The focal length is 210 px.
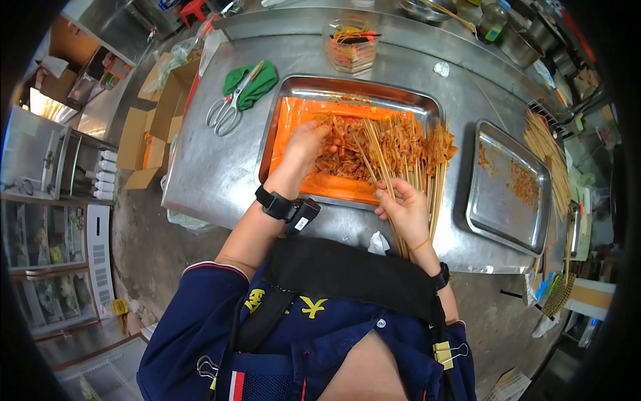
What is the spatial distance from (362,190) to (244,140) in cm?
30.3

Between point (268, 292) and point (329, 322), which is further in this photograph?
point (268, 292)

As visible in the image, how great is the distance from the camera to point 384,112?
429 mm

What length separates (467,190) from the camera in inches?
15.38

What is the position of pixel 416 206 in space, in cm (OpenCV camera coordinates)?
(15.7, 1.3, 28.6)

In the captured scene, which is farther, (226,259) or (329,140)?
(329,140)

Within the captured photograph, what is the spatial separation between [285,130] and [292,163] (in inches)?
6.93

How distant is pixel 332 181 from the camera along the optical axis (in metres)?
0.407

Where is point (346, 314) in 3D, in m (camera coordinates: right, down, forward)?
(0.031, 0.110, 0.170)

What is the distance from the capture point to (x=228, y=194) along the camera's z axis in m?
0.457

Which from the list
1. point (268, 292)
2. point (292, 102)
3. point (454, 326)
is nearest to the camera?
point (268, 292)

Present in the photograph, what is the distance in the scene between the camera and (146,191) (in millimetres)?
1324

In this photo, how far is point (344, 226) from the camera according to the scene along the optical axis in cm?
41.7

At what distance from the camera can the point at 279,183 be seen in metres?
0.306

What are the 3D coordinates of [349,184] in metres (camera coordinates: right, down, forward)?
(0.072, -0.026, 0.402)

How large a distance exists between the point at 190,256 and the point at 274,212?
1.205 m

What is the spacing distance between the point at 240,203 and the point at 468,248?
54.8 centimetres

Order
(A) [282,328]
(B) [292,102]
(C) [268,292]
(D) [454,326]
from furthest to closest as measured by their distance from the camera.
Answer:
(B) [292,102], (D) [454,326], (C) [268,292], (A) [282,328]

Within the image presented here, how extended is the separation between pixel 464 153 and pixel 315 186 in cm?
38.5

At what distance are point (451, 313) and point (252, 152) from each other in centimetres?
54.4

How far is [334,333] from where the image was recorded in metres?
0.137

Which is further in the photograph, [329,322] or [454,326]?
[454,326]

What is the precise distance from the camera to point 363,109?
1.425 ft
